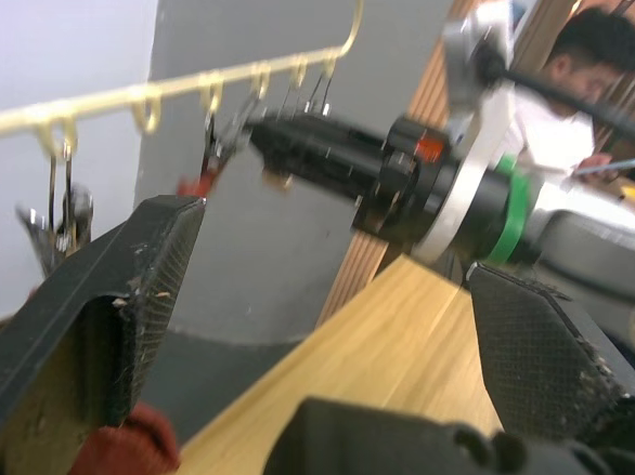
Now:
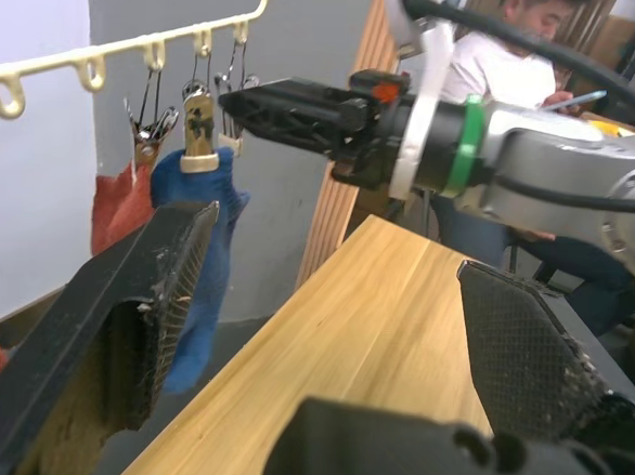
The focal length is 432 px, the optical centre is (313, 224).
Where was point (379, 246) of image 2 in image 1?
[409, 287]
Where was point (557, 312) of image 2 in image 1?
on the gripper
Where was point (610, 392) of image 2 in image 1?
on the gripper
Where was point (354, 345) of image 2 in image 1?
[378, 384]
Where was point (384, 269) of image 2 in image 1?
[412, 311]
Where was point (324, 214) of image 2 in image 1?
[357, 249]
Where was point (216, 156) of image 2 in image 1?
moved
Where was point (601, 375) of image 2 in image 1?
on the gripper
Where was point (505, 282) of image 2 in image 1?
on the gripper
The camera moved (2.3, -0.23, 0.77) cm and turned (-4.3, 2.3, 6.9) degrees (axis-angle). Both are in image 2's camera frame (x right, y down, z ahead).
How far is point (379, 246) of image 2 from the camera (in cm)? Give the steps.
Same point in image 1: (409, 287)
Lens distortion: small
With the camera's turn undone = (409, 287) rotated by (4.3, -2.3, -6.9) degrees = (395, 243)
Disparity in x = 395 - 379 = 16 px
Pixels from centre = 395 - 313 = 82 px
Depth = (focal length · move right - pixels from centre · move ahead) / disparity = (432 · 2.3 - 82 · 0.77) / 16 = (993.6 - 63.14) / 16 = 930.46 / 16 = 58.2 cm
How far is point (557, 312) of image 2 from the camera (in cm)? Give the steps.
Same point in image 1: it moves with the camera, so can't triangulate
Estimated depth ≈ 7.4 cm
